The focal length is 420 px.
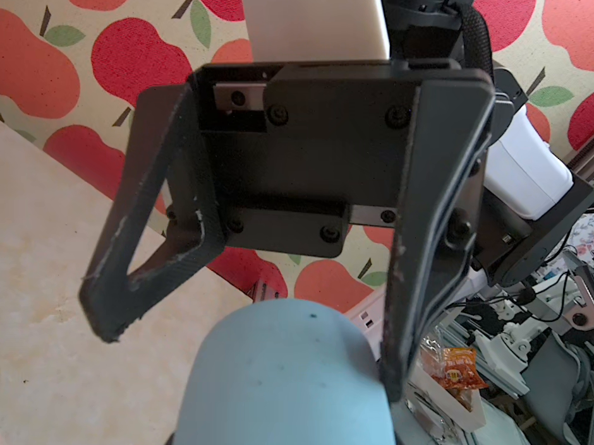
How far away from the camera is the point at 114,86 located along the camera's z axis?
700 mm

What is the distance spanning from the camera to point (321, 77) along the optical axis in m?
0.128

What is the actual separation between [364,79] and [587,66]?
71.7 cm

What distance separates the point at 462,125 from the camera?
113 mm

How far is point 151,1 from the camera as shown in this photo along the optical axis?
650mm

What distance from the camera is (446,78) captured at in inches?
4.64

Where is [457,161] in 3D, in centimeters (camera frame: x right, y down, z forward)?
(4.1, -1.5, 11.1)

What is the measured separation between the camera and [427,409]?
2.925ft

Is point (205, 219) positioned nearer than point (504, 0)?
Yes

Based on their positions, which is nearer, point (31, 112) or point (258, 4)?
point (258, 4)

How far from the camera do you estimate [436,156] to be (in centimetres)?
11.1

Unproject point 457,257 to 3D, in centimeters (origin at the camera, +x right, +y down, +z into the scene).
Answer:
(5.3, 1.1, 14.4)

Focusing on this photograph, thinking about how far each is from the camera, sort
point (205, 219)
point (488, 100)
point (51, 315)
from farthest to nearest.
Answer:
point (51, 315)
point (205, 219)
point (488, 100)

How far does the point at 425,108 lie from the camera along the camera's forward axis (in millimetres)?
114

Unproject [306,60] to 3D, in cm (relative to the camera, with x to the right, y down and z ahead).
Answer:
(0.3, -5.1, 13.9)

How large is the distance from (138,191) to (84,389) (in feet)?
1.339

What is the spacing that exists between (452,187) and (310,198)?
0.052m

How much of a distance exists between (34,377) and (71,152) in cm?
44.8

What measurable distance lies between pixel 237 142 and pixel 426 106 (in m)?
0.063

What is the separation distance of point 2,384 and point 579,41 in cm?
85.1

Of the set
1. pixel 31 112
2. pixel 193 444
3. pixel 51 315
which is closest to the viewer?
pixel 193 444

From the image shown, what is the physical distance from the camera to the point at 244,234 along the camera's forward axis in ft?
0.518

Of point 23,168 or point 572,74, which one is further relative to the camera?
point 572,74
